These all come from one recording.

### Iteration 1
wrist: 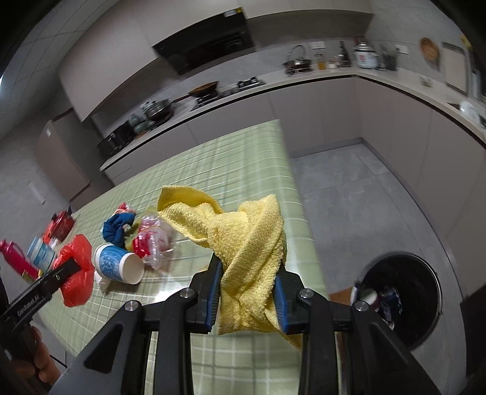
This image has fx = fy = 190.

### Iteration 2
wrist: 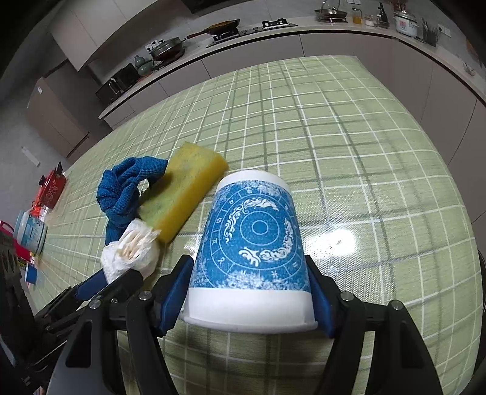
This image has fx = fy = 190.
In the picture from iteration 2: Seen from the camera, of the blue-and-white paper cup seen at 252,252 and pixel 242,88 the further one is pixel 242,88.
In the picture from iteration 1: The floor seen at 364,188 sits 50.7 in from the camera.
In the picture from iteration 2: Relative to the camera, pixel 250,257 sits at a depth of 3.2 in.
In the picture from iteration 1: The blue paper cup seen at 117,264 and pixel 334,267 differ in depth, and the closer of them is the blue paper cup seen at 117,264.
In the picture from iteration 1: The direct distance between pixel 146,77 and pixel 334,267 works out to 102.9 in.
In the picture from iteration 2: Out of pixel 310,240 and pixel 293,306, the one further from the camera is pixel 310,240.
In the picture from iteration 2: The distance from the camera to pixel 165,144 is 10.3 in.
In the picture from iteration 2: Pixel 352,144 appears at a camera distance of 6.0 in.
